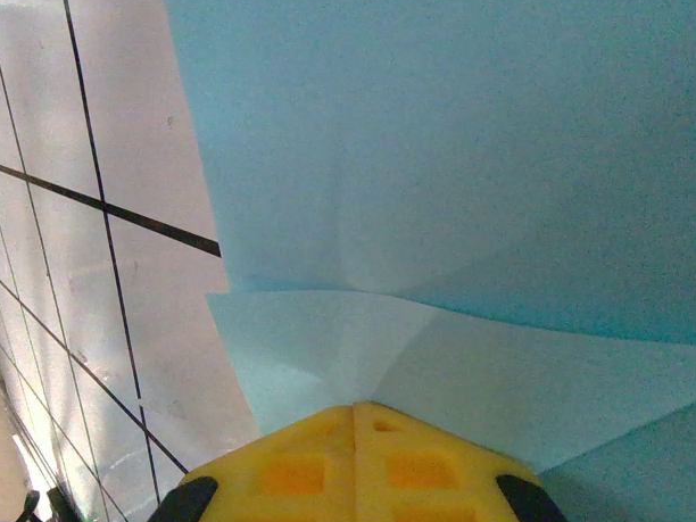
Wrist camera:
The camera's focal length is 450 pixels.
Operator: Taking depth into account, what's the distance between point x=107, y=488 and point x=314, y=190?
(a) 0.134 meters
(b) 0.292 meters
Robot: b
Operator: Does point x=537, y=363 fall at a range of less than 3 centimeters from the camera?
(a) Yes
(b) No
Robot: b
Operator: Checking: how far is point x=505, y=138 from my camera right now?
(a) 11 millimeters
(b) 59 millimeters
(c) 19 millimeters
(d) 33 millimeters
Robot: b
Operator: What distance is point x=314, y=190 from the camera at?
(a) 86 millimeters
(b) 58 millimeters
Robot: a
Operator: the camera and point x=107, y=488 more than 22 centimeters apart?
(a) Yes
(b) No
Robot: a
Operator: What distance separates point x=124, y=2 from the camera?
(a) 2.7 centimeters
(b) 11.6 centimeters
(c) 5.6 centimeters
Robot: b
